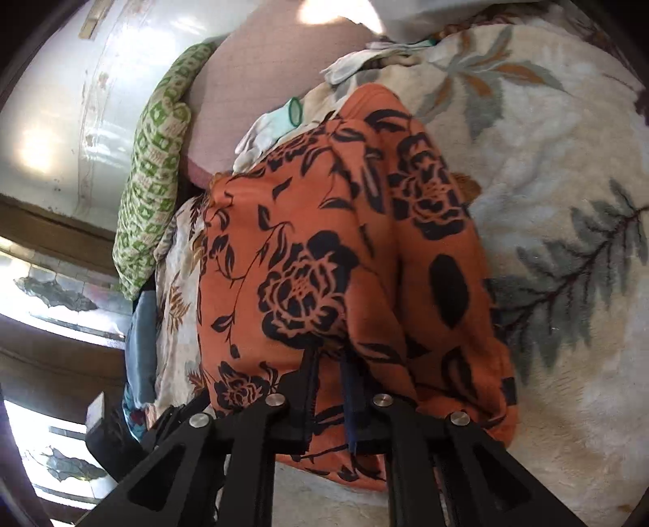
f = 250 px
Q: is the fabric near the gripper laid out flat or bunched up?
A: it's loosely bunched up, with folds and creases in it.
Q: If I drew a straight line from the cloth at <308, 251> to the spot at <145, 189>, how long would it be? No need to be exact. Reply in plain English.
A: Roughly 517 millimeters.
Q: What distance separates the point at <140, 345> from the camera? No need to be exact. Reply in plain English.
A: Estimated at 518 millimeters.
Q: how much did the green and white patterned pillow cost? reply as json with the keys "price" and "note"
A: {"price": null, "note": "can't tell the price from the photo"}
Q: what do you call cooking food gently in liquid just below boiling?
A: simmering
Q: The point at <140, 345> and the spot at <160, 369>: distance? No need to be exact. Reply in plain English.
A: Roughly 102 millimeters in a straight line.
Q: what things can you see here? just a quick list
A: floral cloth, pillows, leaf-print blanket, black gripper
